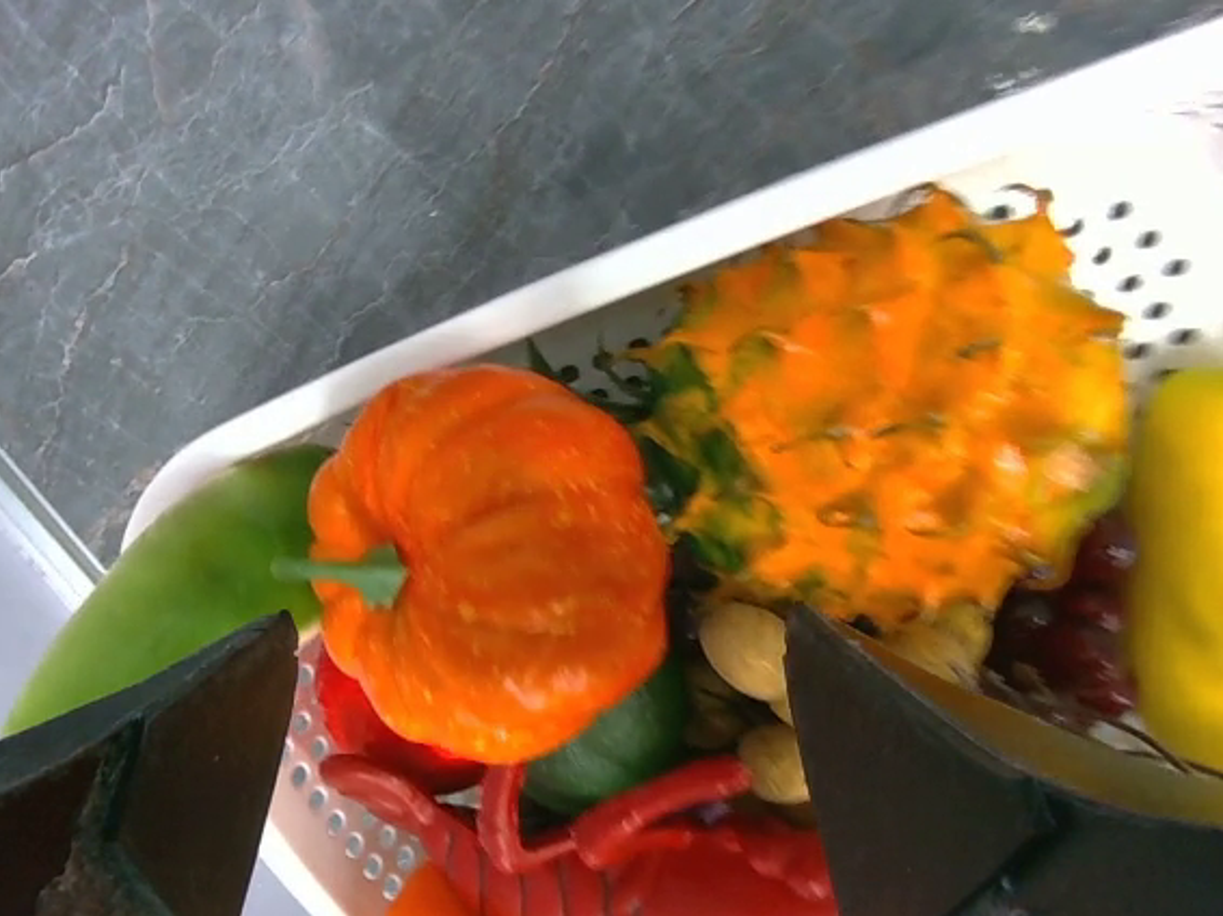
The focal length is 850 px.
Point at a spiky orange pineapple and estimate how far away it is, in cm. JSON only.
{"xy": [893, 400], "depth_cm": 16.8}
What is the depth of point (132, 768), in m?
0.09
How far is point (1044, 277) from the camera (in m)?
0.17
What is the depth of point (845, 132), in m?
0.23
